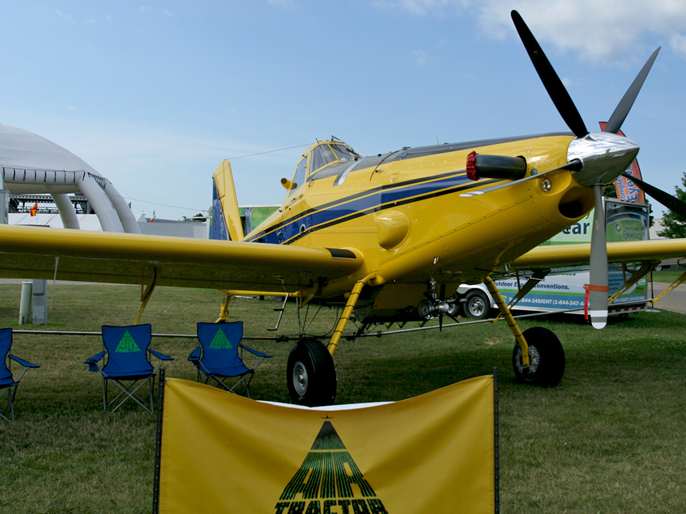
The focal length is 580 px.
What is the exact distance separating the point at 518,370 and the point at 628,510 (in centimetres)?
436

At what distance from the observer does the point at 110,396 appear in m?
7.78

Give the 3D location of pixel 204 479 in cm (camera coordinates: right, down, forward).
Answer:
(-70, 112, 305)

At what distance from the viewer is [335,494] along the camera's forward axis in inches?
123

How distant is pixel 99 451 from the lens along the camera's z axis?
553 centimetres

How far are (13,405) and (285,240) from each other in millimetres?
4299

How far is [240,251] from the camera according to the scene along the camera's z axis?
6.95 meters

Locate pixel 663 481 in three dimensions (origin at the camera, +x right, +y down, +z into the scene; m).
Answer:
(2.54, 1.78, 4.57)

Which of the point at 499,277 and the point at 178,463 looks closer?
the point at 178,463

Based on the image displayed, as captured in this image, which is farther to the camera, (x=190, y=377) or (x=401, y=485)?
(x=190, y=377)

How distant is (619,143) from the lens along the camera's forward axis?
5.62m

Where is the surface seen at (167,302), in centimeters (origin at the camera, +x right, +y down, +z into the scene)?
(-638, 164, 2185)

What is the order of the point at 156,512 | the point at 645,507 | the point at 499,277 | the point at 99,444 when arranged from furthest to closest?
the point at 499,277, the point at 99,444, the point at 645,507, the point at 156,512

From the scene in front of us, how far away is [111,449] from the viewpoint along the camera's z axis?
221 inches

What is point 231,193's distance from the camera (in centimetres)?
1390

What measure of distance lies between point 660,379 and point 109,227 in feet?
95.1

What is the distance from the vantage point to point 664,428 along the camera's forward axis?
236 inches

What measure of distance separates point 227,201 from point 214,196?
95 centimetres

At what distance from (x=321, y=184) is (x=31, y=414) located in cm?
466

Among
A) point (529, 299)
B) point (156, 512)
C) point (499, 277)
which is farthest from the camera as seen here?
point (529, 299)

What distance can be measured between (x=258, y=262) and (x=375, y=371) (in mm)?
3484

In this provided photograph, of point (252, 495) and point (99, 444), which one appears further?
point (99, 444)

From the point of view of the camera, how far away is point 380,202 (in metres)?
7.41
